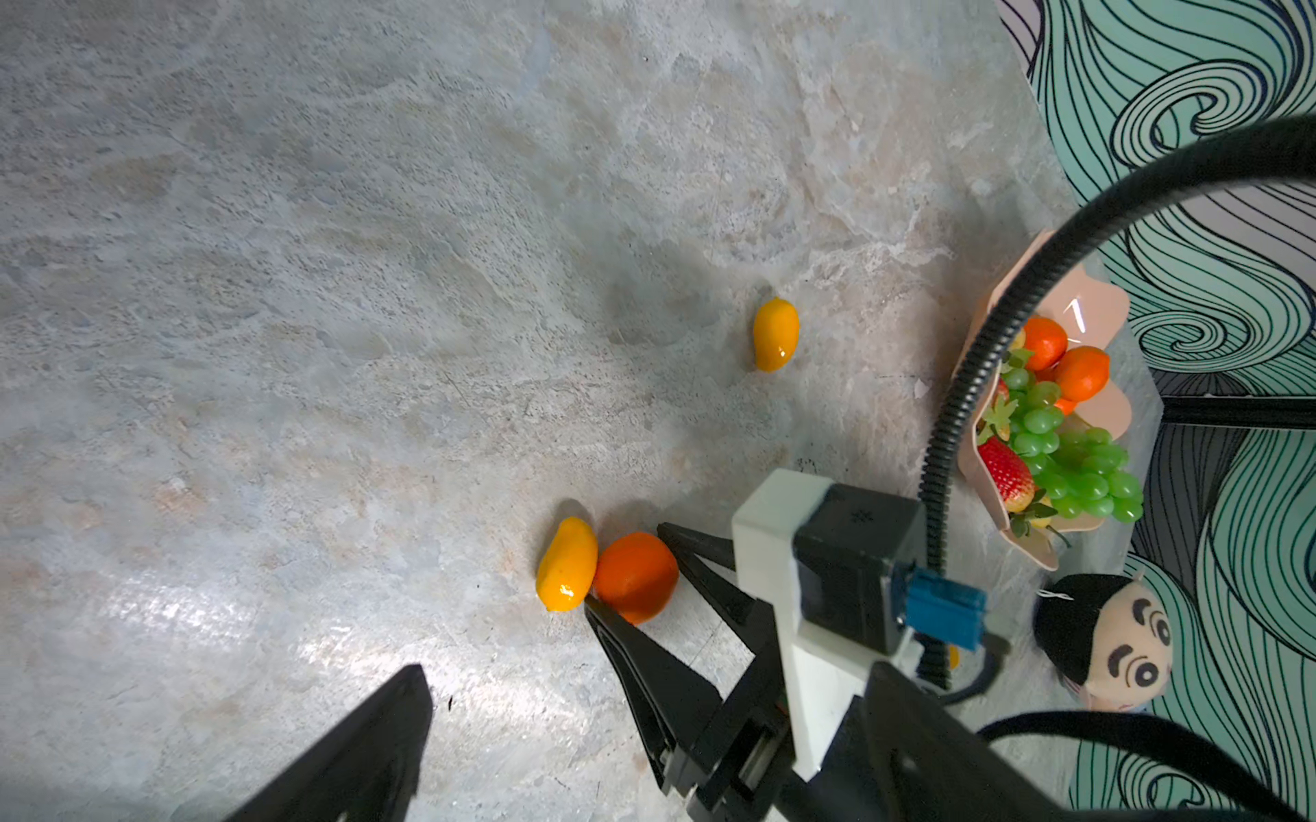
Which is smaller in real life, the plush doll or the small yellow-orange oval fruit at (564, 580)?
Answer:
the small yellow-orange oval fruit
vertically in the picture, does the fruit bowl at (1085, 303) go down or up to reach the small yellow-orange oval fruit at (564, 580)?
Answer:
down
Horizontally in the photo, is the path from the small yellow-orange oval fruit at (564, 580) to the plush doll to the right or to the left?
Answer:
right
